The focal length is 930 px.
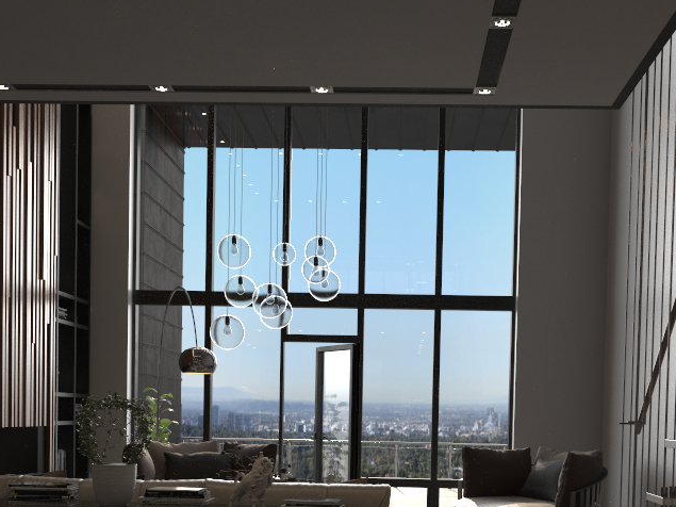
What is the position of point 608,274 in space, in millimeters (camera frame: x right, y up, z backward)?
(2910, -220, -10110)

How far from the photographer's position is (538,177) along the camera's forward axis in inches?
410

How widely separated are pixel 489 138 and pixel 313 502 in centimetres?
711

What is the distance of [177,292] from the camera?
34.9ft

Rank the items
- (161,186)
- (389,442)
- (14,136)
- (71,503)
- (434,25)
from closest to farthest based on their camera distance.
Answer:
(434,25), (71,503), (14,136), (389,442), (161,186)

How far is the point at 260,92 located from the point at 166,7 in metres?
0.92

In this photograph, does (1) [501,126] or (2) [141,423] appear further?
(1) [501,126]

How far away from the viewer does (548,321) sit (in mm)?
10141

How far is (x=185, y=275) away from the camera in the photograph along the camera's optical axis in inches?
424

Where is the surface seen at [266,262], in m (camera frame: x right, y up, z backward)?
(-0.80, -0.11, -10.74)

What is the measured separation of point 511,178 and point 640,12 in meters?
7.17

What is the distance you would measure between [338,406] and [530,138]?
3626 millimetres

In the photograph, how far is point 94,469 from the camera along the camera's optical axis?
14.6ft

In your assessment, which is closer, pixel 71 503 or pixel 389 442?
pixel 71 503

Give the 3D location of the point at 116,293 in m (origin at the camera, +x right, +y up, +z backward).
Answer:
(-2.45, -0.45, -10.52)

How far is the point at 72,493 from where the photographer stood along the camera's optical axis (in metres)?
4.53

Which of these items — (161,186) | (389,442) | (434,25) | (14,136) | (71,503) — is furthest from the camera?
(161,186)

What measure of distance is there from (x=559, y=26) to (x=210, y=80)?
1563 millimetres

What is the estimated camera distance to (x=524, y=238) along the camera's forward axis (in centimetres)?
1031

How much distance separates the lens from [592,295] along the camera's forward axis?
10153 millimetres

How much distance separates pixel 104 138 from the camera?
1082 centimetres

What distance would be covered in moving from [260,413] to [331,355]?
44.3 inches

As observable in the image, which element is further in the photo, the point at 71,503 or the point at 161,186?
the point at 161,186
